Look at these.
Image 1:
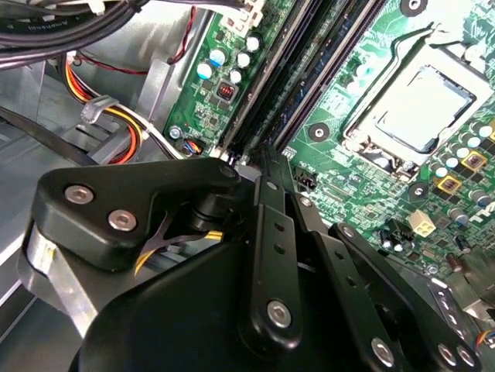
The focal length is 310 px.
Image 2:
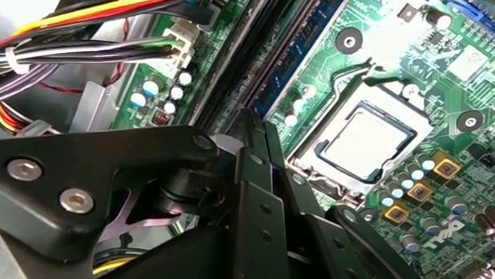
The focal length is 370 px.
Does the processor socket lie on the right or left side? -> right
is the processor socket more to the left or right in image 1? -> right
